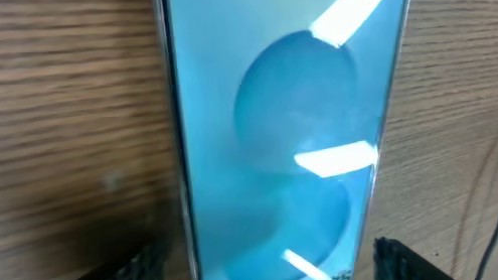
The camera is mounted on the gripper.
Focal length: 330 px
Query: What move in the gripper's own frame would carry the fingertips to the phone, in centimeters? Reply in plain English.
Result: That's 0.3cm right, 6.2cm up and 1.2cm forward.
